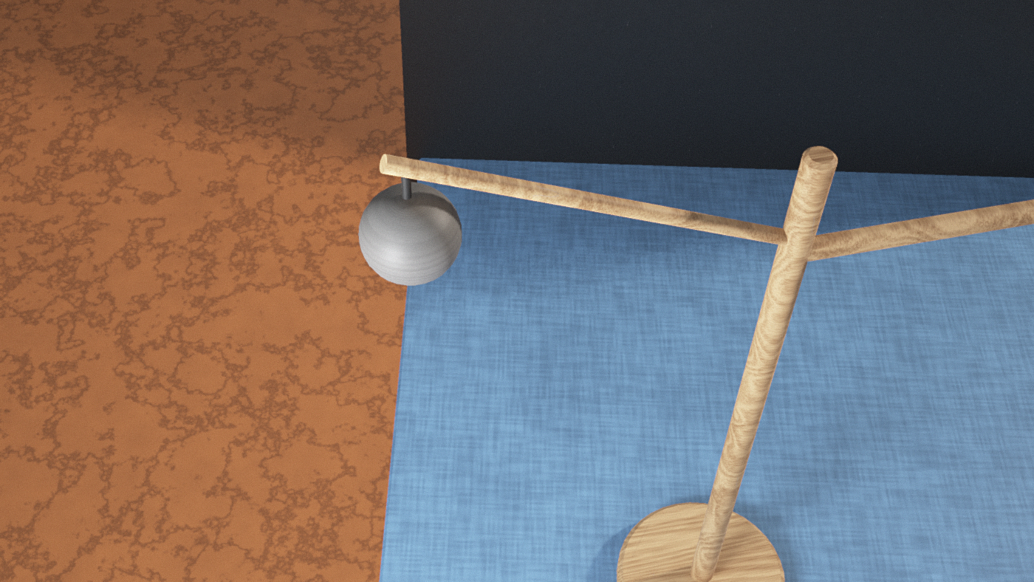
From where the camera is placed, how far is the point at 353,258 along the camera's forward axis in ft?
6.907

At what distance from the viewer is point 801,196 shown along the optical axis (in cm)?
52.7

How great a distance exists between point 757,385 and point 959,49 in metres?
0.435

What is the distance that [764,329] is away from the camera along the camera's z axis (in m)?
0.593

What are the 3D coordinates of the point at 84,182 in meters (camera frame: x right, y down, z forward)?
(-0.740, -0.187, 2.202)

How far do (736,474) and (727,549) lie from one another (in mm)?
123

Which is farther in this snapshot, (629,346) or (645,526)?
(629,346)

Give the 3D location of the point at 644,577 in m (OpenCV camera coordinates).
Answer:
(0.077, 0.173, 0.774)

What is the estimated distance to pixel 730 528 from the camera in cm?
79.8

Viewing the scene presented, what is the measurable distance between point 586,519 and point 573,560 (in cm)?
3.0

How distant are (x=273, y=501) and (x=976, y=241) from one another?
1.123 meters

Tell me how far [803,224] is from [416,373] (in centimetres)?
40.6

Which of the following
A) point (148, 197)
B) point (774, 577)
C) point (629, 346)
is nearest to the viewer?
point (774, 577)

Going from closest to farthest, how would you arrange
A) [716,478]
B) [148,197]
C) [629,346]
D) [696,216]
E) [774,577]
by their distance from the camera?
[696,216]
[716,478]
[774,577]
[629,346]
[148,197]

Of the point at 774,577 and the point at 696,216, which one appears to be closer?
the point at 696,216

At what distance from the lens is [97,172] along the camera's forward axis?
2218 millimetres

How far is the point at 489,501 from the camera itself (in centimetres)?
82.2

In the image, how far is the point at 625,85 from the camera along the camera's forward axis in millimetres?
966

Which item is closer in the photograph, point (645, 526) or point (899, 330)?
point (645, 526)

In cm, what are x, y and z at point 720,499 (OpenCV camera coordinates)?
(11.1, 11.4, 70.3)

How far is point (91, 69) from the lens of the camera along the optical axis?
2393mm

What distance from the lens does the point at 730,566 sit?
781 mm

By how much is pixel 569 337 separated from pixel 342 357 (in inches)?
43.53
